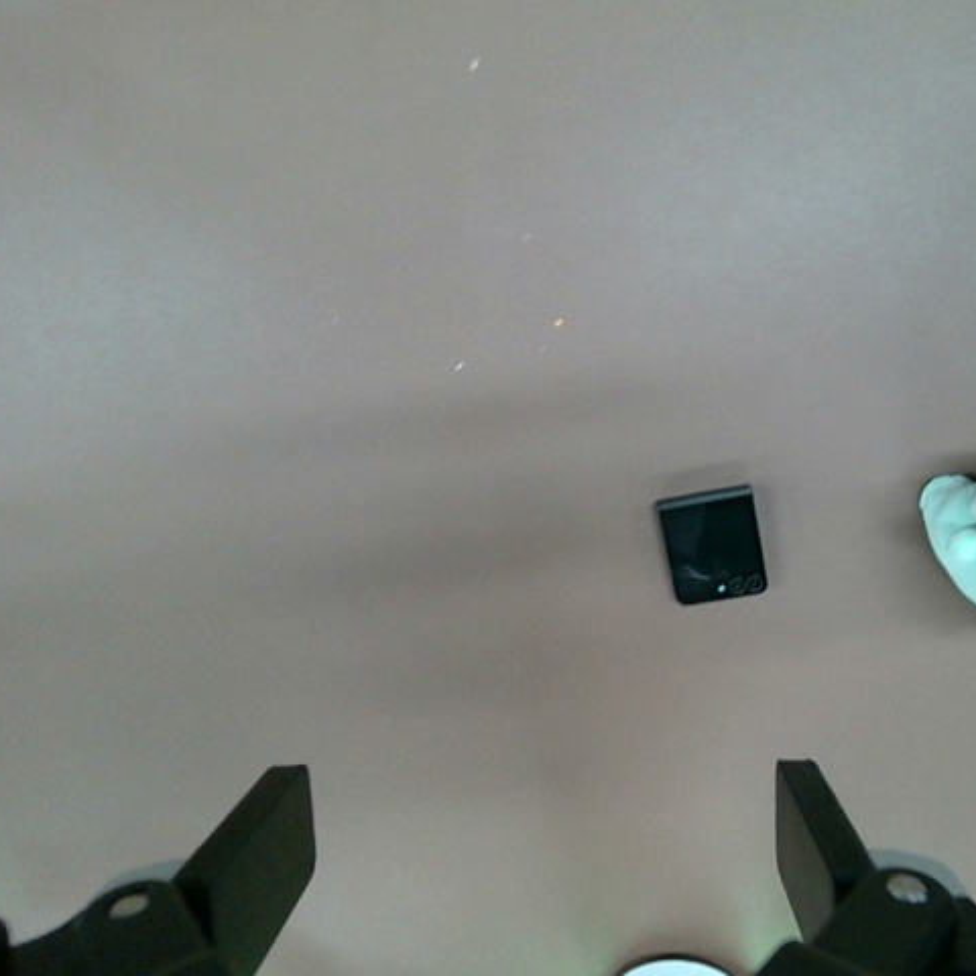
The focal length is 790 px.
Q1. Suppose the black phone gets flicked horizontally so it crosses the whole picture before leaving. Does it go left or right?
A1. left

Q2. Which half of a non-mirrored copy of this photo contains the black phone, right or left?
A2. right

